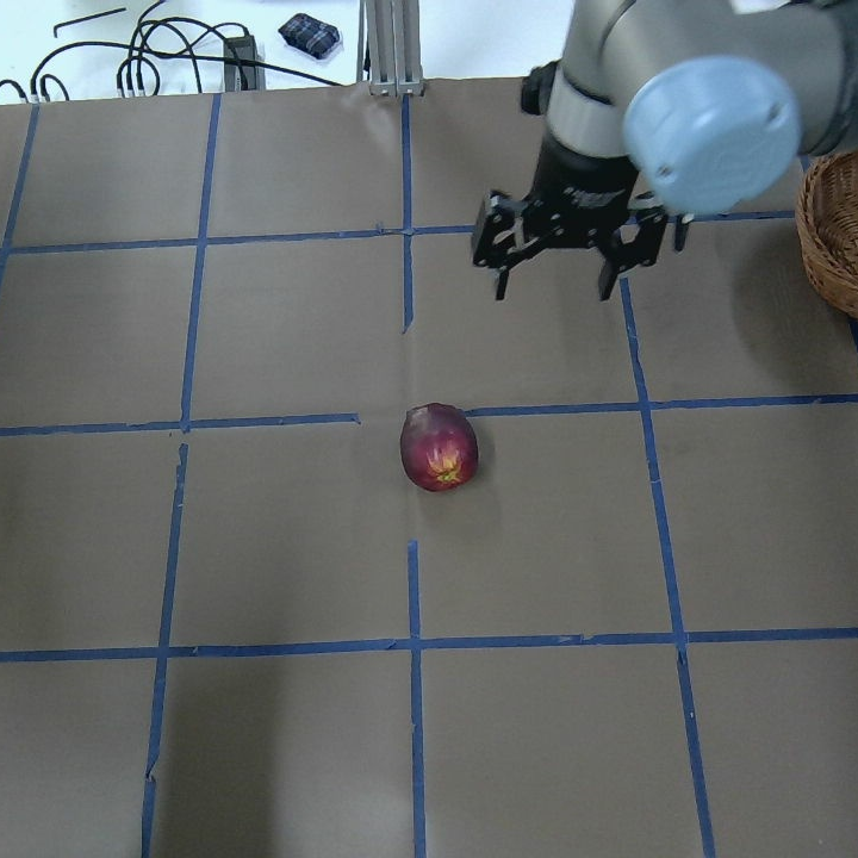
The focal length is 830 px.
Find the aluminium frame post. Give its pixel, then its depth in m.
(389, 48), 0.999 m
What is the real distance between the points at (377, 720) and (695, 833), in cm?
28.7
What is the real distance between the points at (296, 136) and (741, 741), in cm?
83.7
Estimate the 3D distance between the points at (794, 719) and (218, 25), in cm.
116.2
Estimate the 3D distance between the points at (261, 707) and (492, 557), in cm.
26.0
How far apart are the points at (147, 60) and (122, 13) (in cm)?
17.5
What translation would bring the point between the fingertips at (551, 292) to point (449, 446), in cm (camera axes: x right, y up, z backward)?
-8.5, -13.6, -6.0
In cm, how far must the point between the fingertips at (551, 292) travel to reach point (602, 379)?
19.4
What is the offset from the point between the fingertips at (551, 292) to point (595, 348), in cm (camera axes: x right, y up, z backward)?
8.2, -3.2, -17.6
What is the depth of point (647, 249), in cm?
66.8
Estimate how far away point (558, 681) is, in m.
0.767
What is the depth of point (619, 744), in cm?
74.1
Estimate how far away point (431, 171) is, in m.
1.021
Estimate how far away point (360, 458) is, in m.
0.866
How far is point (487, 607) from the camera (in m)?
0.797
